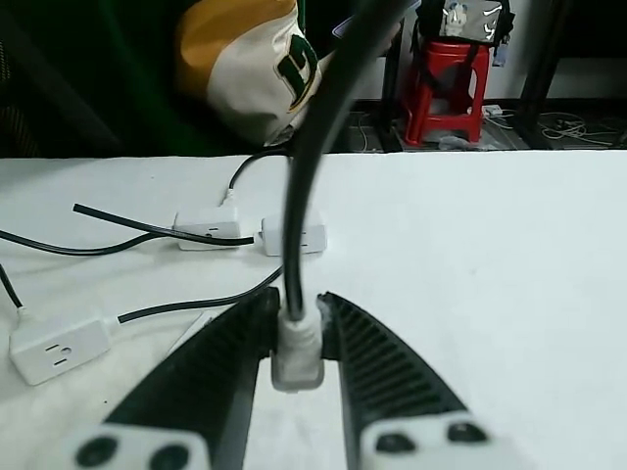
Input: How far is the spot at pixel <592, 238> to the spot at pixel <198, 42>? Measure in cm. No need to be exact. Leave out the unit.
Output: 43
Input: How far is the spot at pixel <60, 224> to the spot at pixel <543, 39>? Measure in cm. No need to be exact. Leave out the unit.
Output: 184
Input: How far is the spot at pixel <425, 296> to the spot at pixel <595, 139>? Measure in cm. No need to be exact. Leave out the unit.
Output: 190
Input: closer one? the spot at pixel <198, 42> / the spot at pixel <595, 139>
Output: spot at pixel <198, 42>
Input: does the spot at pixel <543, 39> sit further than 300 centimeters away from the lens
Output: Nope
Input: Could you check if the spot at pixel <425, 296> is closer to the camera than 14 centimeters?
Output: Nope
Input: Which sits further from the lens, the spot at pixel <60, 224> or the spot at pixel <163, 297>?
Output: spot at pixel <60, 224>
